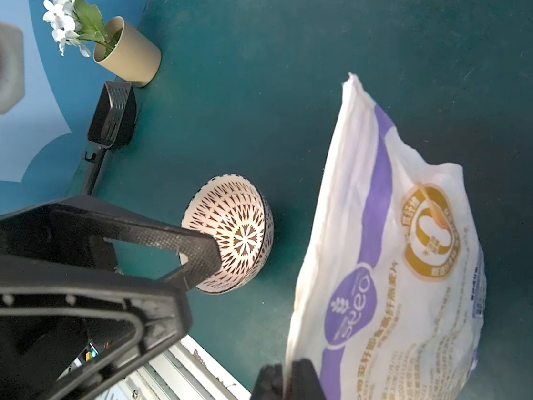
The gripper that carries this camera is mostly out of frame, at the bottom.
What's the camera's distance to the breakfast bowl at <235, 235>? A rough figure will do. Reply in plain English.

From the look of it, the breakfast bowl at <235, 235> is 36 centimeters from the camera.

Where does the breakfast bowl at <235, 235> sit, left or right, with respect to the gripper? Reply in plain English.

For alignment with the breakfast bowl at <235, 235>, the direction of travel is left.

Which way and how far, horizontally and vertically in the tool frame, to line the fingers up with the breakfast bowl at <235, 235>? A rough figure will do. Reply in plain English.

To line the gripper up with the breakfast bowl at <235, 235> in its own frame, it should move 5 centimeters to the left and 10 centimeters down.

